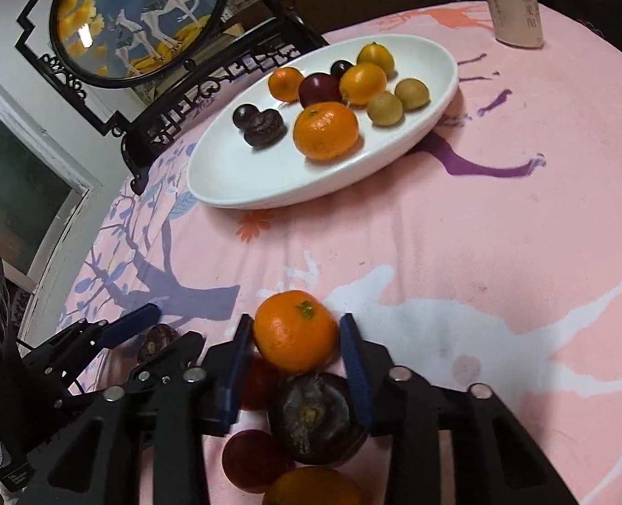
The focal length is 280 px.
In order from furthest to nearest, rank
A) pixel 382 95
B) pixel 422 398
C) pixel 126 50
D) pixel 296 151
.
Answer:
1. pixel 126 50
2. pixel 296 151
3. pixel 382 95
4. pixel 422 398

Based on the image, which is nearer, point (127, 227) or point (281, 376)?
point (281, 376)

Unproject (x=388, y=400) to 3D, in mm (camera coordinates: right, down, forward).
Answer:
(23, 43, 70)

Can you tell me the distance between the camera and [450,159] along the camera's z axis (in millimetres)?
149

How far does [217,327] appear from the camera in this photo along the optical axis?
16.5cm

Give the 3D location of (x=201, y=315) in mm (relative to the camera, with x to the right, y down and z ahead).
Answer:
(-75, 43, 178)

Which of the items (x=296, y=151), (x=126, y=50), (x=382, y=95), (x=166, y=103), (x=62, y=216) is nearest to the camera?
(x=382, y=95)

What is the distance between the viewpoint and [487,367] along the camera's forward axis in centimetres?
8.9

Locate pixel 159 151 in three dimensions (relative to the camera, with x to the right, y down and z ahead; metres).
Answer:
(-0.276, -0.187, 0.431)

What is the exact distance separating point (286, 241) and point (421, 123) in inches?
4.21

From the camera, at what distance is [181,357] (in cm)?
13.8

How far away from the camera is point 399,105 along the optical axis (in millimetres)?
164

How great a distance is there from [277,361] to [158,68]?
44.6cm

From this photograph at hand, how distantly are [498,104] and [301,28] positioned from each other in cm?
29.7

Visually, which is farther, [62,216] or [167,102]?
[62,216]

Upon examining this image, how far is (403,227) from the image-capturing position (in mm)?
142

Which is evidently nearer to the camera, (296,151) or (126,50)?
(296,151)

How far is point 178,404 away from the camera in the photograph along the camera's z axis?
0.199ft

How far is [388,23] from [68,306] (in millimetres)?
722

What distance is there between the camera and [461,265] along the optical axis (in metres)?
0.117

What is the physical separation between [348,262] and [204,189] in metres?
0.134

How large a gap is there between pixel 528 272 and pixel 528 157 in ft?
0.251

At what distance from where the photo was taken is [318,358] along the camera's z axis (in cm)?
10.9
